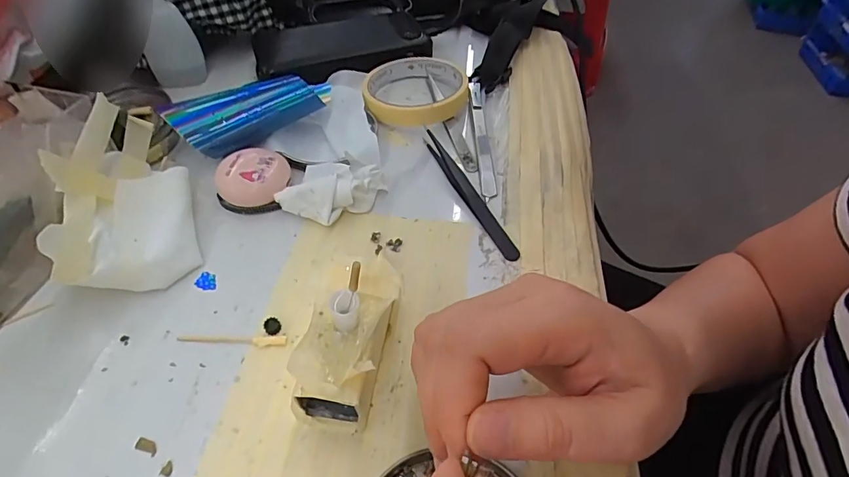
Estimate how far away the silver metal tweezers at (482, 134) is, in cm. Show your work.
Opposite edges: (475, 82), (490, 199)
Physical size across the line of sight ≈ 9.3 cm
Size in pixels = √((490 − 475)² + (199 − 82)²) = 118 px
Focal length ≈ 460 px
Distance = focal length × physical size / size in pixels = 460 × 9.3 / 118 = 36.3 cm
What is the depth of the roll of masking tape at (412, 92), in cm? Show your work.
Opposite edges: (362, 94), (469, 89)
Physical size across the line of sight ≈ 9.0 cm
Size in pixels = √((469 − 362)² + (94 − 89)²) = 107 px
Distance = focal length × physical size / size in pixels = 460 × 9.0 / 107 = 38.7 cm
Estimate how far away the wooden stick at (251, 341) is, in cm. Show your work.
Opposite edges: (177, 340), (287, 339)
Physical size across the line of sight ≈ 5.9 cm
Size in pixels = √((287 − 177)² + (340 − 339)²) = 110 px
Distance = focal length × physical size / size in pixels = 460 × 5.9 / 110 = 24.7 cm
